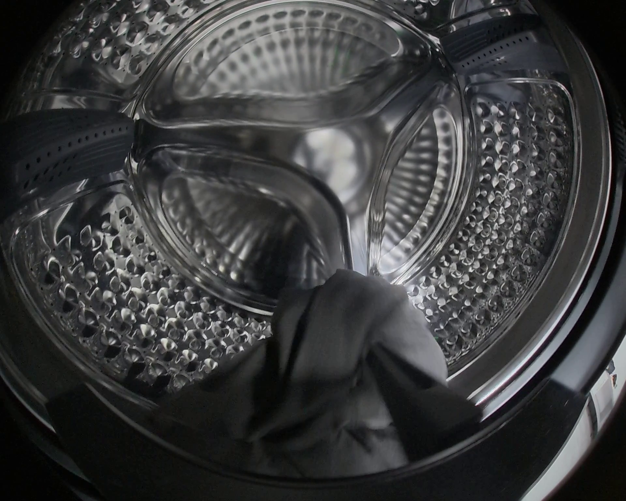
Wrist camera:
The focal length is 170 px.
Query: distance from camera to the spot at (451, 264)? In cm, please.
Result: approx. 24.3 centimeters
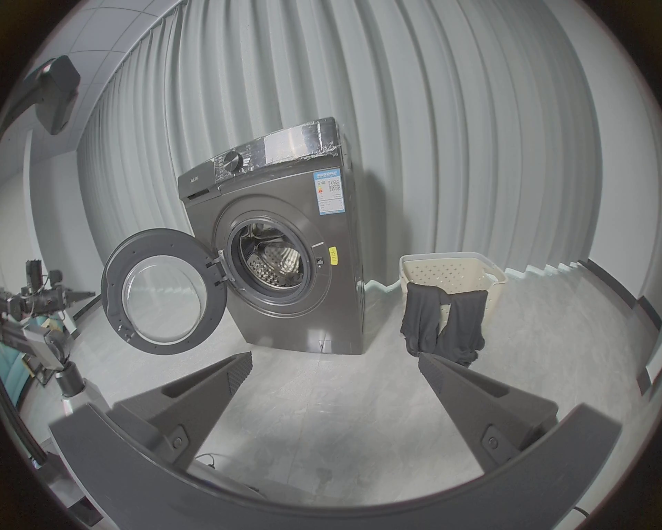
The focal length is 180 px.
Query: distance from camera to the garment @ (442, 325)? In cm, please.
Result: approx. 53.2 centimeters
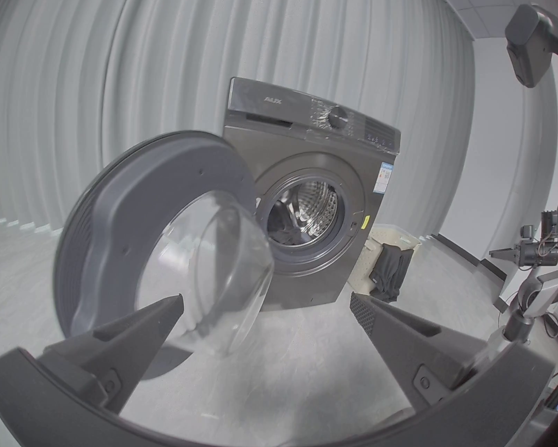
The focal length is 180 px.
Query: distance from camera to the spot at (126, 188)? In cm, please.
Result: approx. 12.0 centimeters
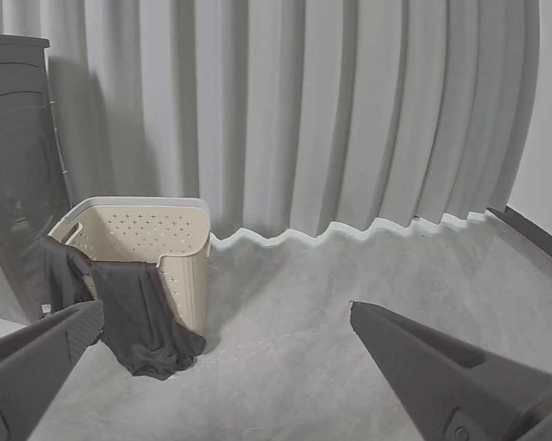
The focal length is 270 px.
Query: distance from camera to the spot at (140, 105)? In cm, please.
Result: approx. 84.4 centimeters
